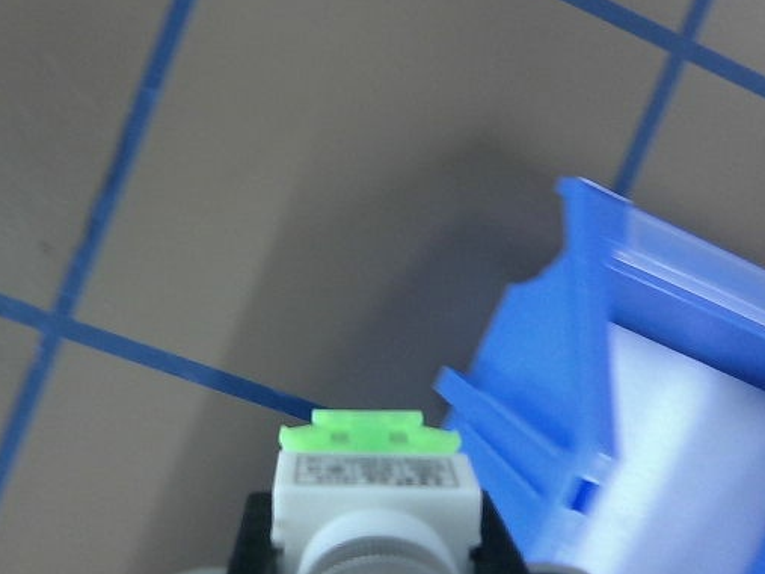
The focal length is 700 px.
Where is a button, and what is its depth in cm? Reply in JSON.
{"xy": [373, 515], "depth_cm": 13.3}
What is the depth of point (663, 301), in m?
0.304
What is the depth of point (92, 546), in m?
0.343
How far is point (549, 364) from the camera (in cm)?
27.6
